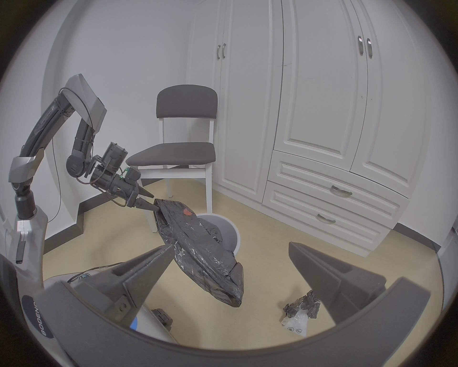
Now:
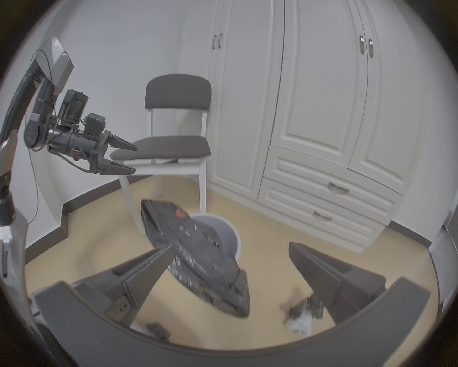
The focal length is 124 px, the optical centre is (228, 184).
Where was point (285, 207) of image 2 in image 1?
[289, 210]
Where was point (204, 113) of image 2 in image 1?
[211, 121]
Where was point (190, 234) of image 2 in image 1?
[194, 229]
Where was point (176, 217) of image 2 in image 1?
[183, 214]
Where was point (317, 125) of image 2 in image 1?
[317, 129]
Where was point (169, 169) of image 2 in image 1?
[179, 173]
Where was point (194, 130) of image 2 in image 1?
[202, 136]
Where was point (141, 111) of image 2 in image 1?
[152, 119]
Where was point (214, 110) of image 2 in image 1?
[221, 117]
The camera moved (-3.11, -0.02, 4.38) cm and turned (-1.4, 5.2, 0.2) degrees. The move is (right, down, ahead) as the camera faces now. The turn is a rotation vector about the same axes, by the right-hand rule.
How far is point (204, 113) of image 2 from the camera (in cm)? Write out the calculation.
Match in image 1: (211, 121)
Lens distortion: too large to triangulate
Estimated depth ~ 66.7 cm
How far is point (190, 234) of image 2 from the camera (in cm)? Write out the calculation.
Match in image 1: (194, 229)
Lens distortion: small
Without the rotation = (194, 229) rotated by (1.4, -5.2, -0.2) degrees = (182, 227)
Parallax in x = 182 - 190 = -8 px, too small to triangulate
Estimated depth ~ 28.5 cm
